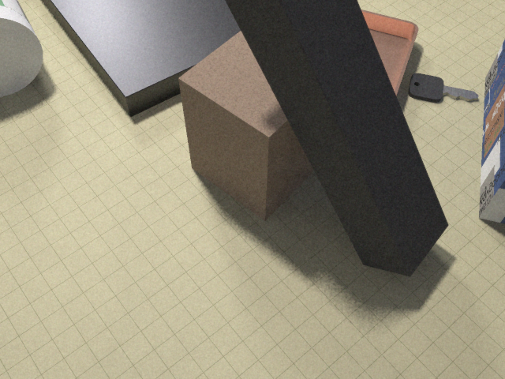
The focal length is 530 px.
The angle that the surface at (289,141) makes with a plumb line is 0°.
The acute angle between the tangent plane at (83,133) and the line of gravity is 90°.
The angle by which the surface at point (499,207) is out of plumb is 0°.
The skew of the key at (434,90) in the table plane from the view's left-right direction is 16°.
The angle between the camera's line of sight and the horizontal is 56°.
